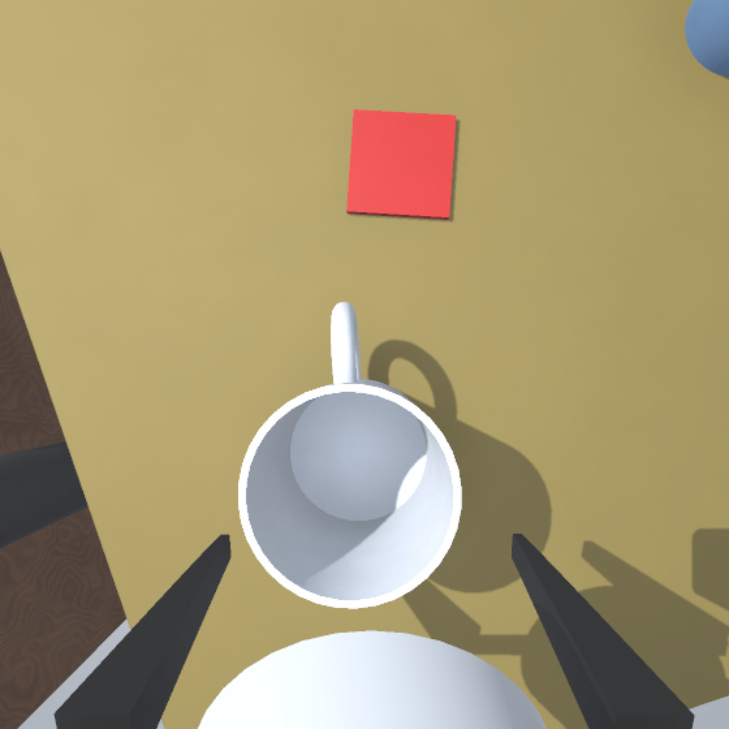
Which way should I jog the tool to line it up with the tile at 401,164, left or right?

right

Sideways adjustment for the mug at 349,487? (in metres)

left: 0.012 m

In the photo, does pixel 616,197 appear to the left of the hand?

no

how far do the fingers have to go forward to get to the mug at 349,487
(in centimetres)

8.2 cm

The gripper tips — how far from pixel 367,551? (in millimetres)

44 mm

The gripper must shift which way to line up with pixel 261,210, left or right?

left

